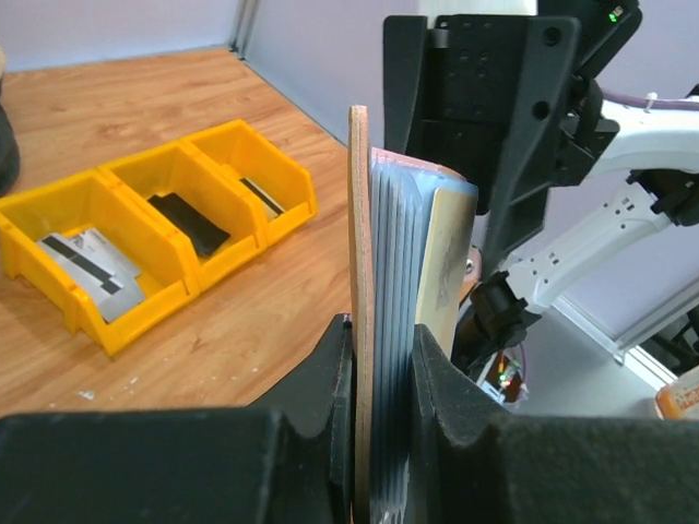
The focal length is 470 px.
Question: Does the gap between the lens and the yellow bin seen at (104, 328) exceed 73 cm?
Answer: Nope.

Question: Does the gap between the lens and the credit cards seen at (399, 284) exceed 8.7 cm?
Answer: Yep.

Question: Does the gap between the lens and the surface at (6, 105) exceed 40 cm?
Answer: Yep.

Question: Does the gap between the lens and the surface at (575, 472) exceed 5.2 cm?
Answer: Nope.

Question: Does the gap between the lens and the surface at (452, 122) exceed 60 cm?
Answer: Nope.

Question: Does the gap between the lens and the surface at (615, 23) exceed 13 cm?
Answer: Yep.

